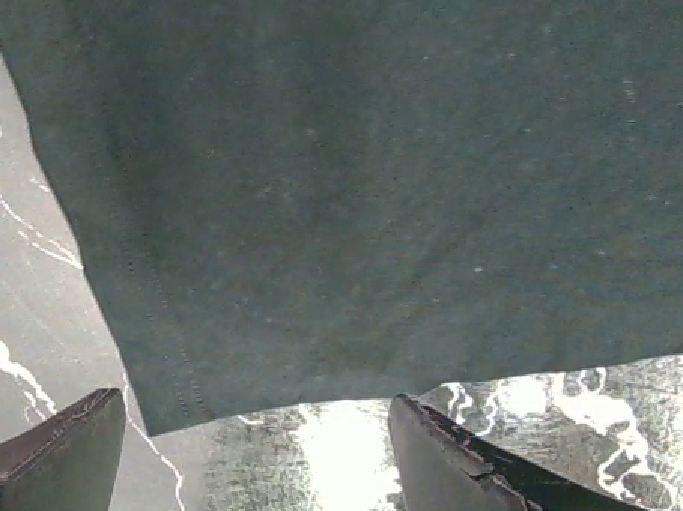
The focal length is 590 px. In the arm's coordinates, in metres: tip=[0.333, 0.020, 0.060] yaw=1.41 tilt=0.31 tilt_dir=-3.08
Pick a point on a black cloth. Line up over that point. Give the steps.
Black cloth: pixel (340, 184)
Spot straight below the gripper: (269, 311)
Offset right in the image ≈ 0.019 m
Offset up in the image ≈ 0.043 m
Image right, in the arm's axes = (cos(yaw), sin(yaw)) = (cos(1.41), sin(1.41)) = (0.160, 0.987)
Image up, in the arm's axes = (-sin(yaw), cos(yaw)) = (-0.987, 0.160)
Move = offset right × image right + offset up × image up = 0.019 × (0.160, 0.987) + 0.043 × (-0.987, 0.160) = (-0.039, 0.026) m
Goal = tip + move = (0.333, 0.020) + (-0.039, 0.026) = (0.294, 0.046) m
Distance to move = √((-0.039)² + 0.026²) = 0.047 m
Lined up already (within 0.02 m)? 0.047 ≥ 0.02, so no
